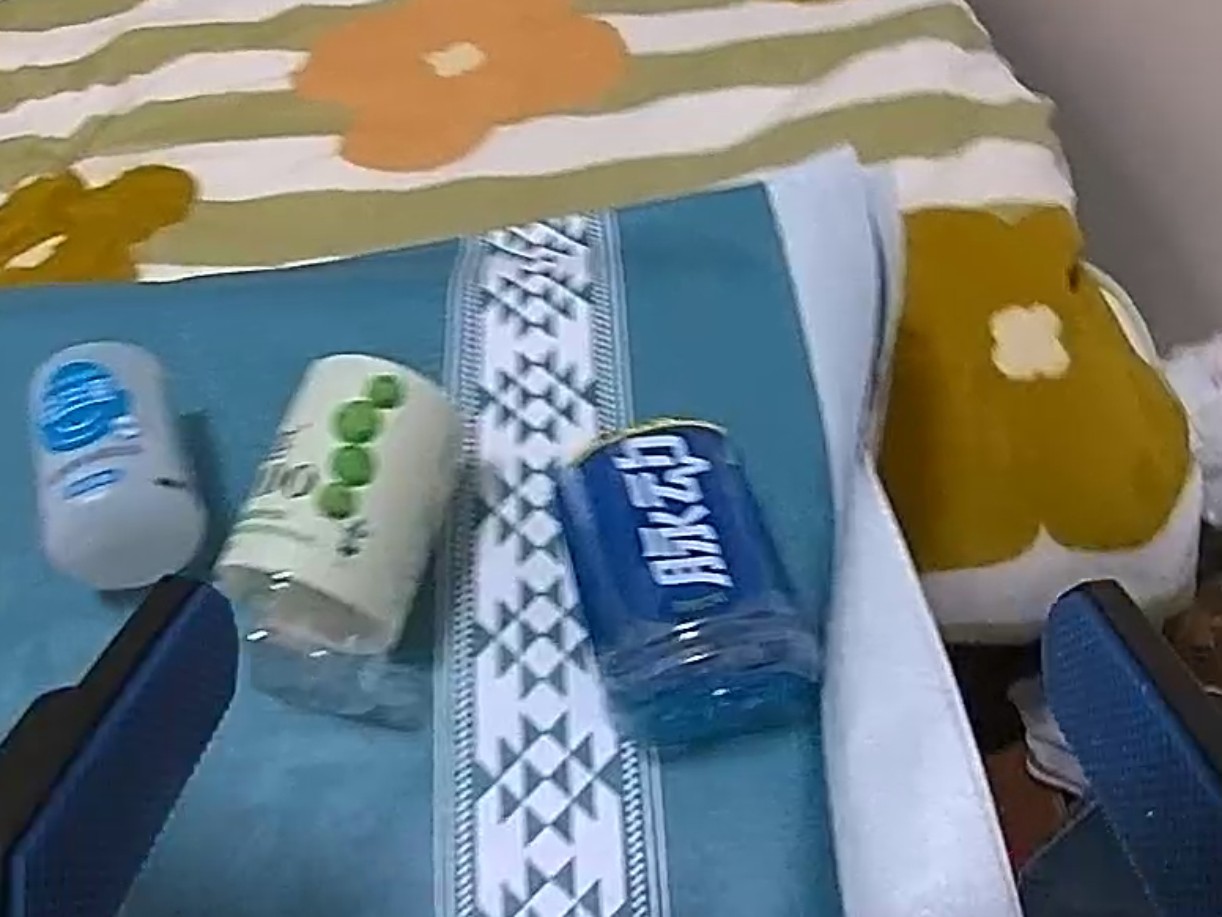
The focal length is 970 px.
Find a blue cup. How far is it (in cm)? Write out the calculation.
Location: (684, 583)
Edges: (583, 629), (778, 553)
Apparent span = sqrt((778 - 583)**2 + (629 - 553)**2) = 209 px
Actual span ~ 6.1 cm
Distance from the camera = focal length * actual span / apparent span = 970 * 6.1 / 209 = 28.3 cm
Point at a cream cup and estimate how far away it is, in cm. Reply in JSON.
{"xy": [337, 520], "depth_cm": 28.0}
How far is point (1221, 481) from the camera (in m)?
0.639
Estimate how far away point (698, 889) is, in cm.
25.9
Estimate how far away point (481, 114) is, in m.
0.781
